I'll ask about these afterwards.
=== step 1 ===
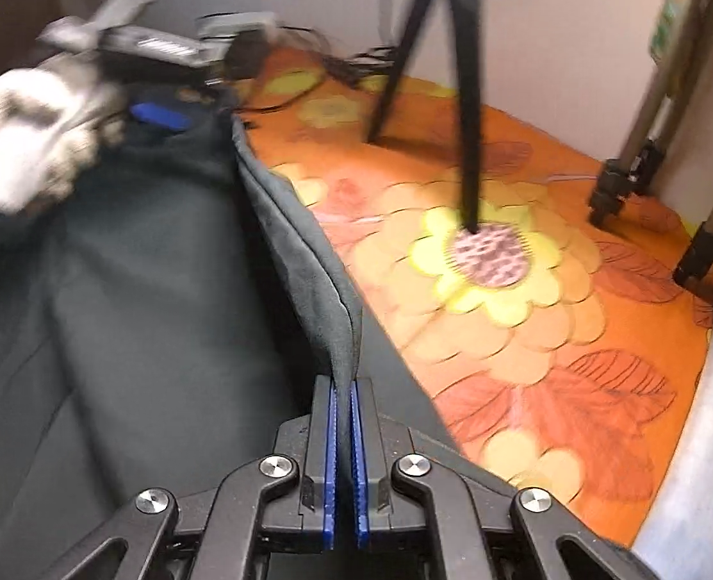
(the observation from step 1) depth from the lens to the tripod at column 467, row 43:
182 mm
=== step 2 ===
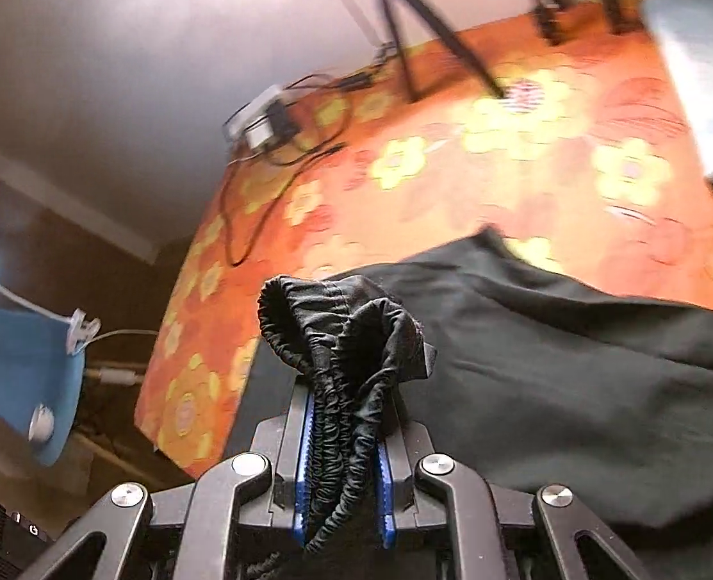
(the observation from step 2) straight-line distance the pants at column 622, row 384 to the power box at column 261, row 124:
619 mm
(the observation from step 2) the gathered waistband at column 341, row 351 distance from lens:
107 mm
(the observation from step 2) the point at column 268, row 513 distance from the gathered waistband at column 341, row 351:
49 mm
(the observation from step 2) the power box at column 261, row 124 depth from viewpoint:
606 mm
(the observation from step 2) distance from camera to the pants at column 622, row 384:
189 mm
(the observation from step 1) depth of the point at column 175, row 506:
64 mm
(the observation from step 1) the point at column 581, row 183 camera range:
267 mm
